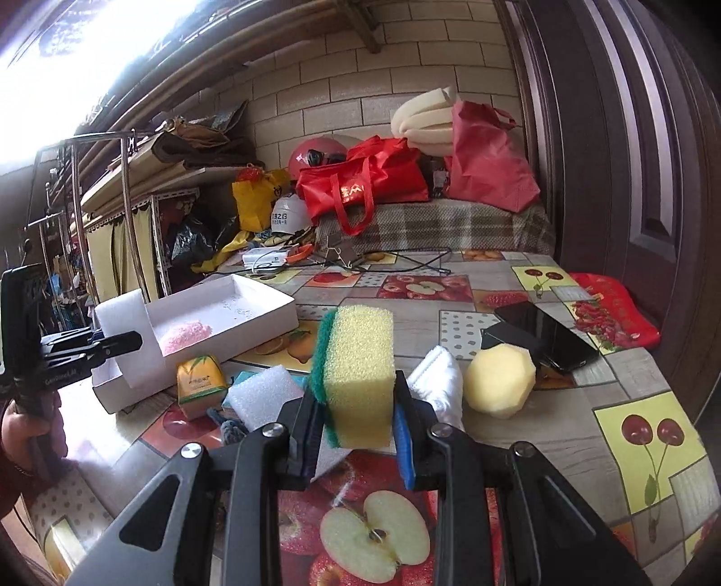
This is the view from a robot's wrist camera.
The real-world width of the yellow-and-green sponge is close to 0.029 metres.
Depth-wise, of the phone and the yellow foam ball, the nearer is the yellow foam ball.
Of the charger and the white cloth, nearest the camera position is the white cloth.
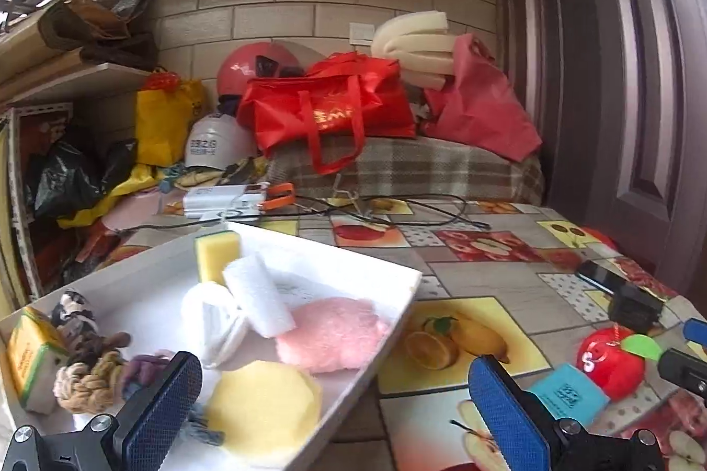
Depth-wise, of the yellow-green dish sponge at (216, 252) and the white foam block, the nearer is the white foam block.
Of the yellow round sponge at (263, 411) and the desk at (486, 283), nearest the camera position is the yellow round sponge.
